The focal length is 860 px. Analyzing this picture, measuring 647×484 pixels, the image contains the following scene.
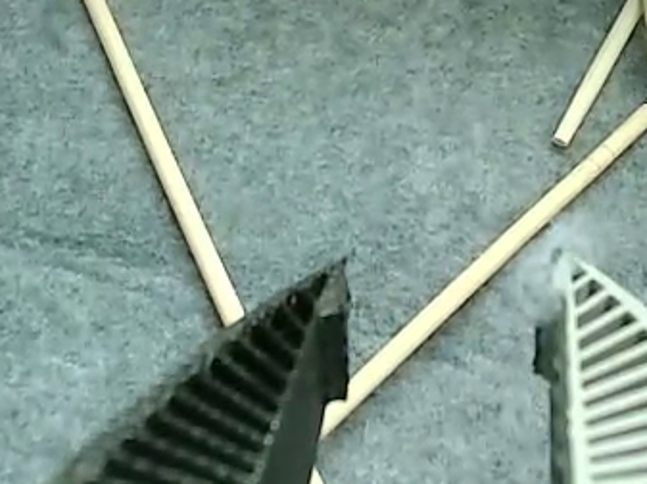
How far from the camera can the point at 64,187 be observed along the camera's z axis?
23.2cm

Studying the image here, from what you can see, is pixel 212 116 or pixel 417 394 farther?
pixel 212 116

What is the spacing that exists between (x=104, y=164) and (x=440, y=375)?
0.103 meters

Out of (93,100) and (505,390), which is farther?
(93,100)

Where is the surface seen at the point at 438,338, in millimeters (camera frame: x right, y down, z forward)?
(28, 24, 214)

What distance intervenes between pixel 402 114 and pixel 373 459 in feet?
0.295

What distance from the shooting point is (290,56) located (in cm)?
24.3

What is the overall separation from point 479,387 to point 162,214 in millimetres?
91

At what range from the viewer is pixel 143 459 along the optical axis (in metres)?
0.095

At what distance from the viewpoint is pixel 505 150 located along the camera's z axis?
9.03 inches

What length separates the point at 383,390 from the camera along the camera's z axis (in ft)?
0.690

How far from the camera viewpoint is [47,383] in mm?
216

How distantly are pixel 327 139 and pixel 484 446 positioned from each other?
0.088 metres

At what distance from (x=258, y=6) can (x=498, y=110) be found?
76 mm

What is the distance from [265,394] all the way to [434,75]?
5.96 inches

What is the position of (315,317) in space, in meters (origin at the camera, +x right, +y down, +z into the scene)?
(-0.001, 0.011, 0.123)

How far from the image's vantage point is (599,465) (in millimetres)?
89

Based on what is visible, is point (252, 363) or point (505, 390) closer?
point (252, 363)

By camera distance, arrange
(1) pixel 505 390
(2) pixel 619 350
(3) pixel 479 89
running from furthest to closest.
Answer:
1. (3) pixel 479 89
2. (1) pixel 505 390
3. (2) pixel 619 350

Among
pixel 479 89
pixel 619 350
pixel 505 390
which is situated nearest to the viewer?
pixel 619 350

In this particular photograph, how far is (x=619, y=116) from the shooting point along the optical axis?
0.760 feet

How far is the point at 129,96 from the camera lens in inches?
9.29

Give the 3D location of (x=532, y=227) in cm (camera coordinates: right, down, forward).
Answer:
(5.3, -0.3, 21.7)
